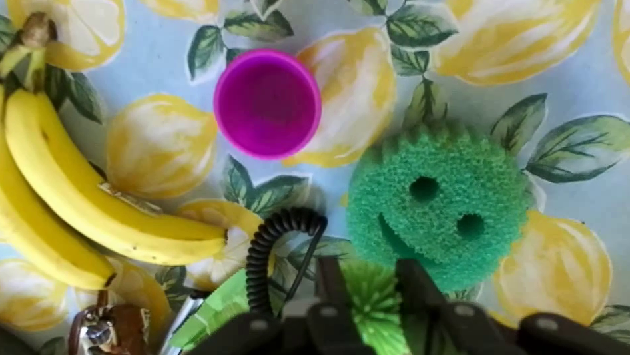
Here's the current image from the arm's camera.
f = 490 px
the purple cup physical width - 0.060 metres
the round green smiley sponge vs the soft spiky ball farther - the round green smiley sponge
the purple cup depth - 0.290 metres
